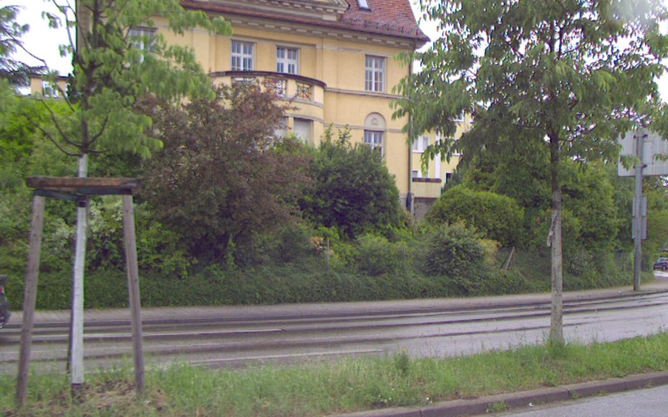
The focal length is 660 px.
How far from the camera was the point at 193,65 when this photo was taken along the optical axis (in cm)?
494

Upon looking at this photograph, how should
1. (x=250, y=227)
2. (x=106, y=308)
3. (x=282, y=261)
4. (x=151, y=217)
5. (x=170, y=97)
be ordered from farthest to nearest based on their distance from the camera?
(x=282, y=261) > (x=250, y=227) > (x=151, y=217) > (x=106, y=308) > (x=170, y=97)

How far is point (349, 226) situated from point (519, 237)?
10.4 metres

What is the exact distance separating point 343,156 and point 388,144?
8.46 metres

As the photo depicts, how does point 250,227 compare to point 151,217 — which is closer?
point 151,217

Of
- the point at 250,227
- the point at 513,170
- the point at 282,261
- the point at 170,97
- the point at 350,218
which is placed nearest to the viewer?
the point at 170,97

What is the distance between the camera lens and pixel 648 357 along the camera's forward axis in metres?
8.27

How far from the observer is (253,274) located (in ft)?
57.3

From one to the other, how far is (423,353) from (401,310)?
29.8ft

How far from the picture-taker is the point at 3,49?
5342 mm

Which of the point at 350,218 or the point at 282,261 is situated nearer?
the point at 282,261

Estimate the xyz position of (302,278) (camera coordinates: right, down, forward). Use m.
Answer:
(-0.86, 1.85, 18.04)

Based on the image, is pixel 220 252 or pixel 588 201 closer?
pixel 220 252

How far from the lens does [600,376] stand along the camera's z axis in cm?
742

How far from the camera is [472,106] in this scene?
8689 mm

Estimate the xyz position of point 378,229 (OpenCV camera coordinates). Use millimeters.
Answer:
(1606, 741, 23583)

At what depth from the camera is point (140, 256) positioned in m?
15.8

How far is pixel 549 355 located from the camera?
7.93 meters

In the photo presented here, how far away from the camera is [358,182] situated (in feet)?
73.4

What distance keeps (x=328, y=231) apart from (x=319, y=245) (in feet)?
1.79

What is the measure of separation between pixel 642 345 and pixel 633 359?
1.19 m

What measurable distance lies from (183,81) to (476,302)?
52.0 feet

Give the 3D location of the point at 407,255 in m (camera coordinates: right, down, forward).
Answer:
(2.30, 1.42, 20.65)
